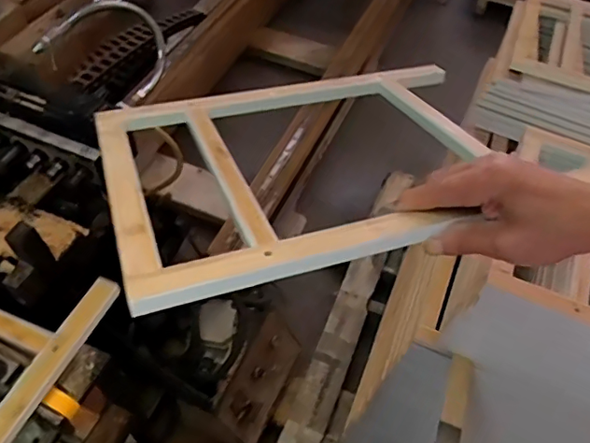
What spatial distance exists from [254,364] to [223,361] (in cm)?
12.6

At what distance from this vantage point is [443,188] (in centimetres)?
36.9

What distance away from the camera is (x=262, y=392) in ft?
4.273

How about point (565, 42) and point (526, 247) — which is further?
point (565, 42)

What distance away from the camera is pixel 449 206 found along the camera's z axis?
0.369m

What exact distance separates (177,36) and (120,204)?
213.8 centimetres

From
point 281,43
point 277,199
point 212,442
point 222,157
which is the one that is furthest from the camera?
point 281,43

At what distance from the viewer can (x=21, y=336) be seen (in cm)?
49.8

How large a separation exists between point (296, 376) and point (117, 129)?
3.903 ft

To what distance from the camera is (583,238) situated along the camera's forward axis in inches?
13.49

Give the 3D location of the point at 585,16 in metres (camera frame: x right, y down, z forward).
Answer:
(0.584, -0.411, 1.040)

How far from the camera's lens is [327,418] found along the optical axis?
1.388 metres

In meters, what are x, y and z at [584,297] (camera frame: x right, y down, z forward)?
(0.305, 0.080, 0.546)

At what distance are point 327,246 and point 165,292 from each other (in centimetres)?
11.5

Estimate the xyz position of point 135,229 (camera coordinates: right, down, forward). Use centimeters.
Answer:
(-11.4, 0.6, 37.4)

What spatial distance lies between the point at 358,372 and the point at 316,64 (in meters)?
1.497

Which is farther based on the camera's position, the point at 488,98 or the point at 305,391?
the point at 305,391

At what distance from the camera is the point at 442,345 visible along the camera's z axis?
750mm

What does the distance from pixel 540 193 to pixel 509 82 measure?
693mm

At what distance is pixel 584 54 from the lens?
1100mm

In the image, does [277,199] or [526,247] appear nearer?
[526,247]

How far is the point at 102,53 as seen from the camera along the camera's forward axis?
109.0cm

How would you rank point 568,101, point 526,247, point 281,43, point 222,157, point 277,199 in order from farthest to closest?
point 281,43
point 277,199
point 568,101
point 222,157
point 526,247
